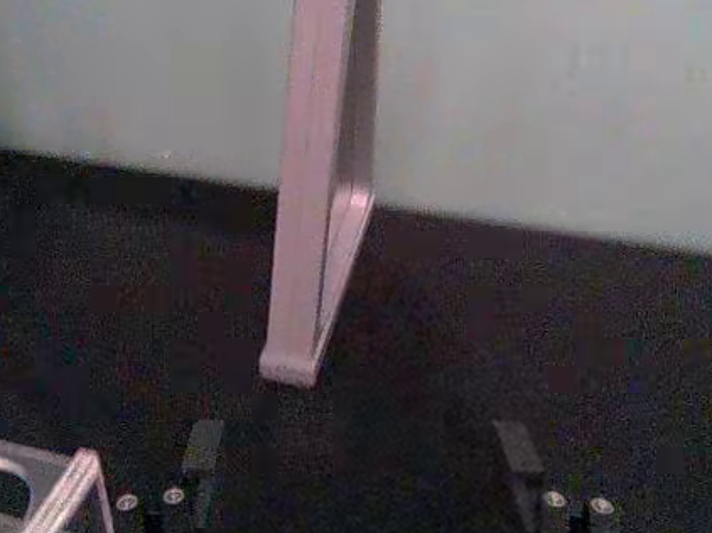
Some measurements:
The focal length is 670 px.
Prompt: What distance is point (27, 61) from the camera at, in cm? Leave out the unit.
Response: 43.7

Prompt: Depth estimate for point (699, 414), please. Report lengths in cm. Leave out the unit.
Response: 30.2

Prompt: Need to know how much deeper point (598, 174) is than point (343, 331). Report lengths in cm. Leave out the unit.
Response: 7.7

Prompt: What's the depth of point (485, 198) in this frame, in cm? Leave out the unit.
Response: 42.9

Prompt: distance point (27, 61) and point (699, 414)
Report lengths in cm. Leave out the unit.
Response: 44.9

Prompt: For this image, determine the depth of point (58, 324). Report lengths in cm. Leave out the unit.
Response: 32.1

